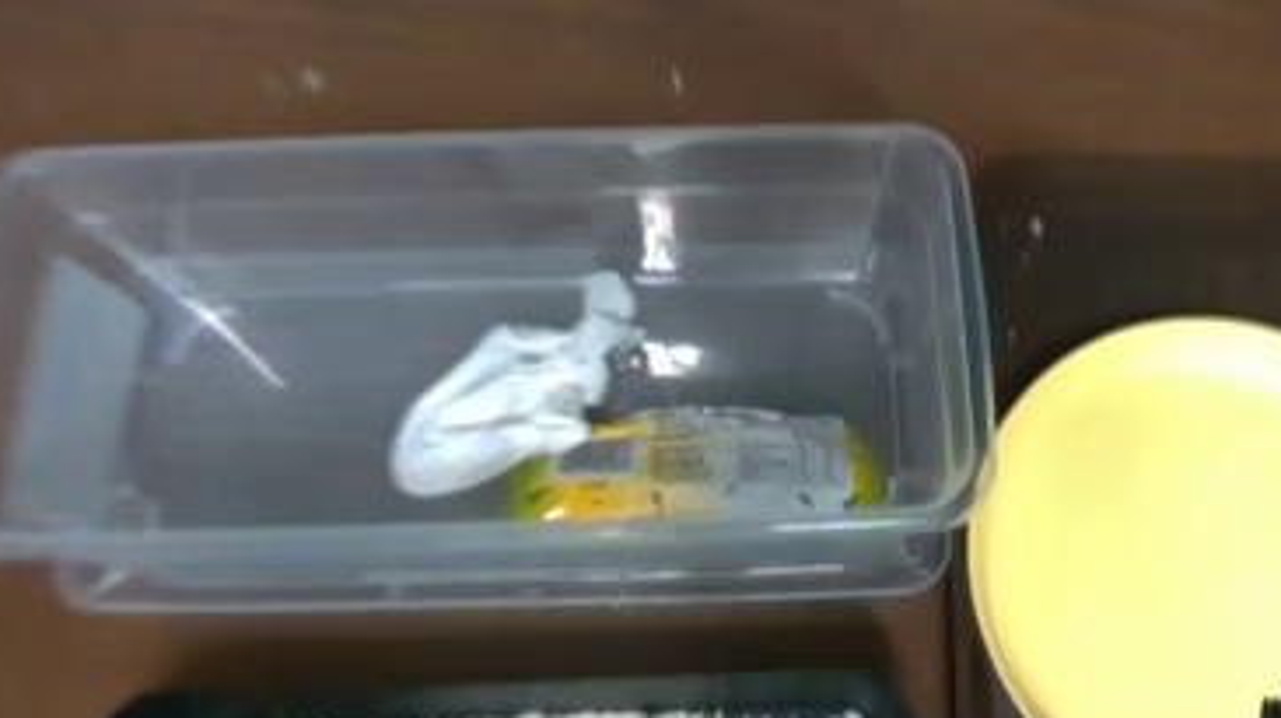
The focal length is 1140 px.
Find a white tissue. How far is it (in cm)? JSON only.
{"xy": [498, 408], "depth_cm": 40.2}
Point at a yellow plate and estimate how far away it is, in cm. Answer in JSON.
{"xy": [1223, 527], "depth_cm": 42.0}
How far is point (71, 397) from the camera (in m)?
0.40
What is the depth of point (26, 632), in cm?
41.2
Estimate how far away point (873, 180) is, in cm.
38.7
